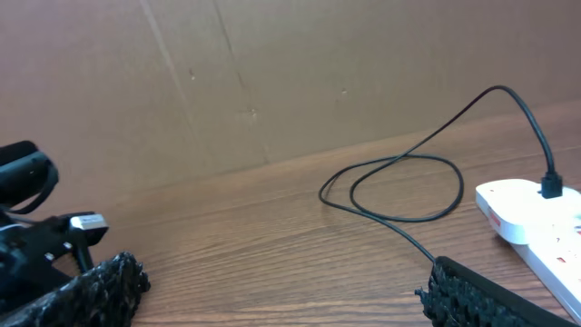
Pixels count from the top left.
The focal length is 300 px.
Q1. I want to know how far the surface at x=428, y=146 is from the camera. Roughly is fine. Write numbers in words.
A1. Twenty inches.

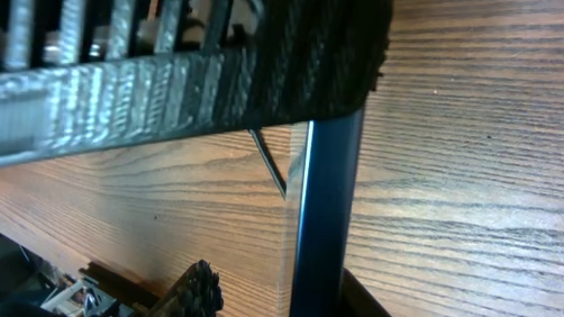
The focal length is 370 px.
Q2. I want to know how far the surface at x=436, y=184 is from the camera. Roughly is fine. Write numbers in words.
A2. Seven inches.

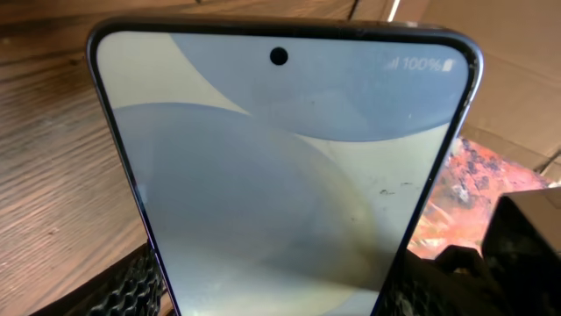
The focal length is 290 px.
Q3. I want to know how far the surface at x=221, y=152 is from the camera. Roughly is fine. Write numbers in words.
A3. Three inches.

